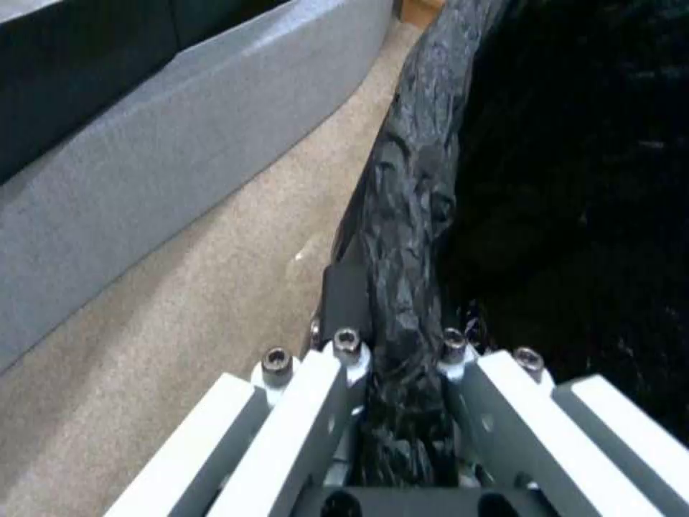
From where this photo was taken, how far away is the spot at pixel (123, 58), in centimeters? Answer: 37.0
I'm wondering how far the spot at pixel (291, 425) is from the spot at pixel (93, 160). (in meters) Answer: 0.427
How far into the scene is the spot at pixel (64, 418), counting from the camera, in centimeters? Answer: 40.0
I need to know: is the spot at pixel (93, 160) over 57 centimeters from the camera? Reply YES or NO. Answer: NO
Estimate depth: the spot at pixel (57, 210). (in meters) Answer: 0.377
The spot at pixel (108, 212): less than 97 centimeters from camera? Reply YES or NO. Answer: YES
